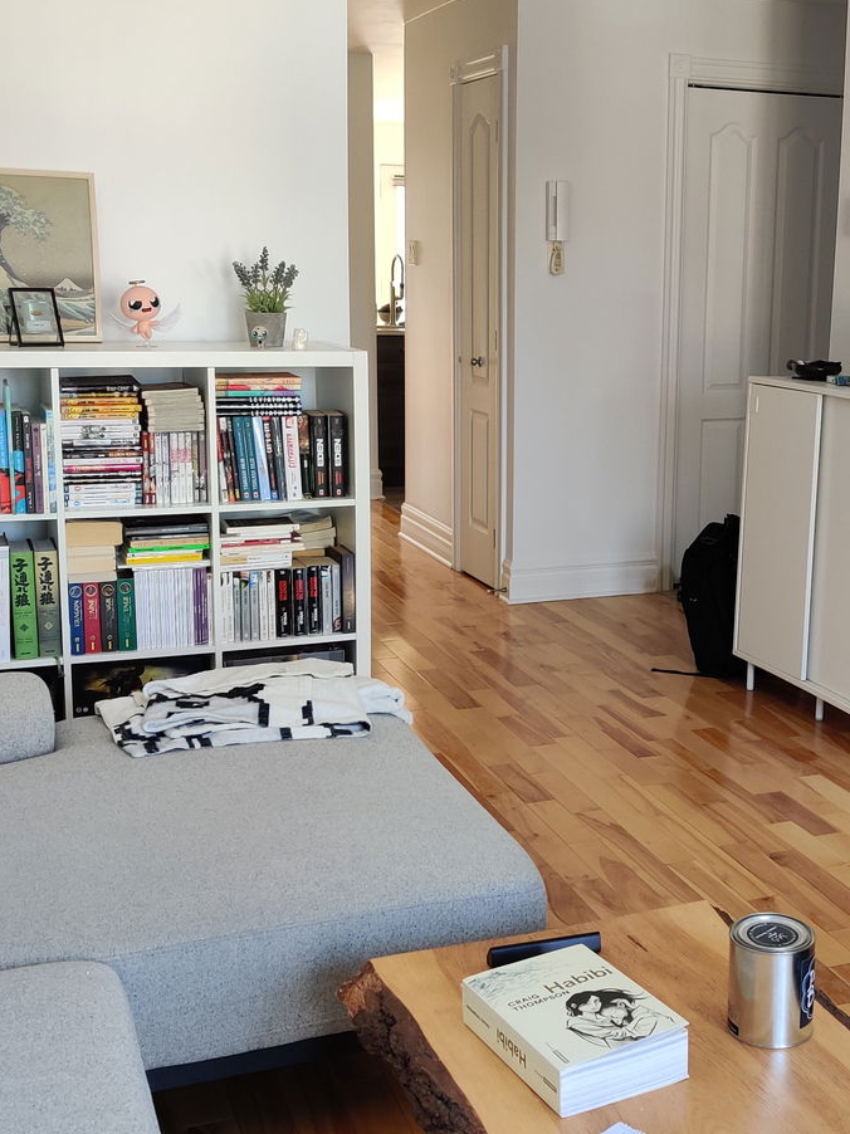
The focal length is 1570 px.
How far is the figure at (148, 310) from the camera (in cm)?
377.9
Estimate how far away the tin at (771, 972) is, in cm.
192.4
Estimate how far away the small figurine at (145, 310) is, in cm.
377.9
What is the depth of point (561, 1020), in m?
1.84
